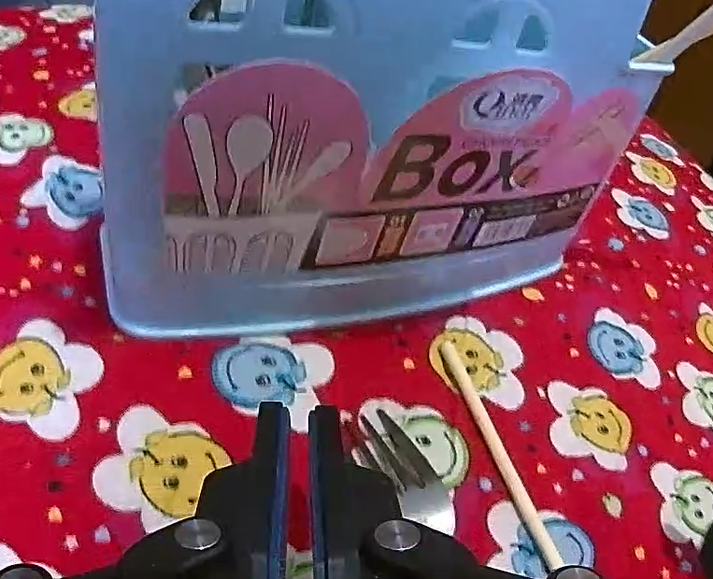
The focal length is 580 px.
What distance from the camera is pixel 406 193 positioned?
6.41 inches

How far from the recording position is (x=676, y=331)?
24.2 cm

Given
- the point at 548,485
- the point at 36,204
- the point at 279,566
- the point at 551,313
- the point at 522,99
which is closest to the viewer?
the point at 279,566

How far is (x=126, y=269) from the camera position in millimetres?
160

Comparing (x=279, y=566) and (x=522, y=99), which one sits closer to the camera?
(x=279, y=566)

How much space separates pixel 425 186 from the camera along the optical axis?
16.3 centimetres

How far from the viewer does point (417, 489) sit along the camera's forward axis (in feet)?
0.537

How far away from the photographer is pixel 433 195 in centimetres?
16.8

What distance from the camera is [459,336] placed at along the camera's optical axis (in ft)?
0.685

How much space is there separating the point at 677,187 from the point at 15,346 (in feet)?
1.249

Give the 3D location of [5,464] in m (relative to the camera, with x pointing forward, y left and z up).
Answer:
(0.135, 0.097, -0.051)

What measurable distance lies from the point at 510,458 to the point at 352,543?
0.360ft

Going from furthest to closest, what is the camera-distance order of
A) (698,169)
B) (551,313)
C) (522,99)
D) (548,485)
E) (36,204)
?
1. (698,169)
2. (551,313)
3. (36,204)
4. (548,485)
5. (522,99)

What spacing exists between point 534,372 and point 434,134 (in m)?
0.106

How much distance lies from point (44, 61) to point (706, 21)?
0.327 meters

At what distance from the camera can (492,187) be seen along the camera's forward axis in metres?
0.176

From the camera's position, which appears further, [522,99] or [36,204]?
[36,204]

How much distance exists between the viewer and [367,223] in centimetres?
16.7

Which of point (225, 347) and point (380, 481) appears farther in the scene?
point (225, 347)

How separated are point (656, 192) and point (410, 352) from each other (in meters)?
0.232

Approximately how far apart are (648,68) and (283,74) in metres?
0.126

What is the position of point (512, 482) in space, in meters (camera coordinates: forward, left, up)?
(0.169, -0.049, -0.060)

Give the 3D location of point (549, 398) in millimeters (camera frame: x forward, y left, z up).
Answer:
(200, -71, -40)
